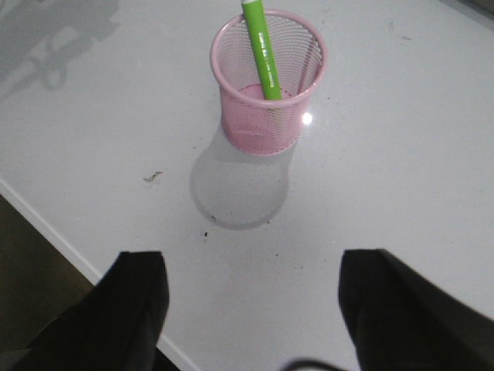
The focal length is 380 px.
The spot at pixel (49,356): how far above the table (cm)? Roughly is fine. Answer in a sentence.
Its height is 25 centimetres.
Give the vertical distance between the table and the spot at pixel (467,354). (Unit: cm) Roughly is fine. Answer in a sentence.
Its height is 26 centimetres.
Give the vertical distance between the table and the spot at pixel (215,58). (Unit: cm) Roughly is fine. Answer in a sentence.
It's 10 centimetres up.
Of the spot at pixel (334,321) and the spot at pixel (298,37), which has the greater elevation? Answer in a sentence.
It's the spot at pixel (298,37).
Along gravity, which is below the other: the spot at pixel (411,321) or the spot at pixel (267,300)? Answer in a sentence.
The spot at pixel (267,300) is lower.
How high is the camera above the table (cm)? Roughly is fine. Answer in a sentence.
The camera is at 33 centimetres.
